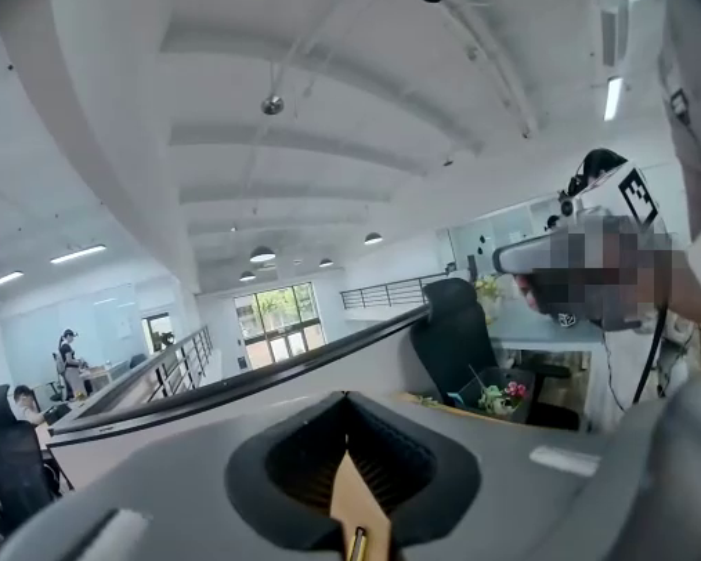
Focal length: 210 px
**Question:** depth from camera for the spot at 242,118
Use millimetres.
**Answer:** 2322 millimetres

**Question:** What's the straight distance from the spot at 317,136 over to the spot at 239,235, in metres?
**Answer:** 3.969 metres

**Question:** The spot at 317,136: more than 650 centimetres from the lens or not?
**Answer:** No

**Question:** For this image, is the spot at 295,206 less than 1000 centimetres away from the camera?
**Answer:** Yes

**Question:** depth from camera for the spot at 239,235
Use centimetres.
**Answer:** 581.7 centimetres

